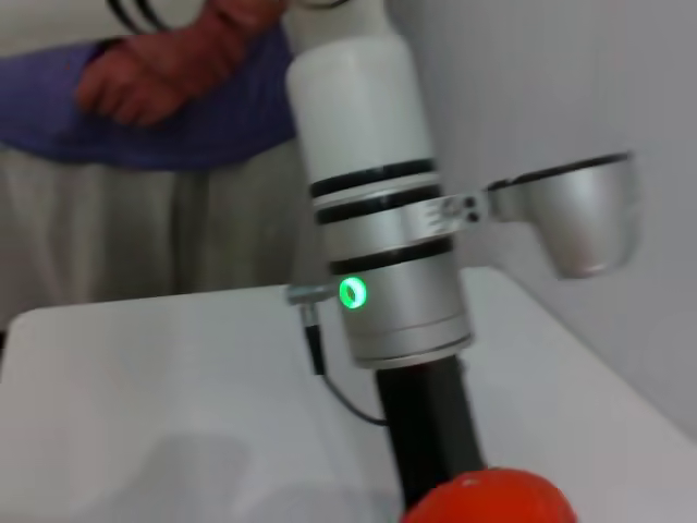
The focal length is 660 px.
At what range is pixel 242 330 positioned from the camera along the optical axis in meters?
0.69

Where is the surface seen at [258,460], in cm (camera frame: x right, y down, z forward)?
(-7.7, 15.7, 52.7)

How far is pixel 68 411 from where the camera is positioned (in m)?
0.56

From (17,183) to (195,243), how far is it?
0.735 ft

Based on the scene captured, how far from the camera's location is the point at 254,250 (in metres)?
0.94

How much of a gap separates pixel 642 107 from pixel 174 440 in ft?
1.58

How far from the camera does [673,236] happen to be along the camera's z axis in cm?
56.6

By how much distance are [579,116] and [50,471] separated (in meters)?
0.55

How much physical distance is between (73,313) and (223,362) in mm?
180

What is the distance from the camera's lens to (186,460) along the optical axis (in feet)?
1.71

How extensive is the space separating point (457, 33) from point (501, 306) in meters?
0.33

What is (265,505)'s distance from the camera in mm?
489

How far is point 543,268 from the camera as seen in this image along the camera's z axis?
0.74 metres

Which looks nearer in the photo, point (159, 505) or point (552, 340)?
point (159, 505)

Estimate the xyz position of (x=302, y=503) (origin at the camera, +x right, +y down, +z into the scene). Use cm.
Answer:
(-4.0, 17.9, 49.2)

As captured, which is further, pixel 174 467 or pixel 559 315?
pixel 559 315

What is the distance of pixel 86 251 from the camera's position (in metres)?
0.84

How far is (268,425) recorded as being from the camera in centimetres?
56.4

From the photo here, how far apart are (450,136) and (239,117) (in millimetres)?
269

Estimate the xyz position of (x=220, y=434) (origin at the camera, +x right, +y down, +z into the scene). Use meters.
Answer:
(-0.112, 0.142, 0.550)
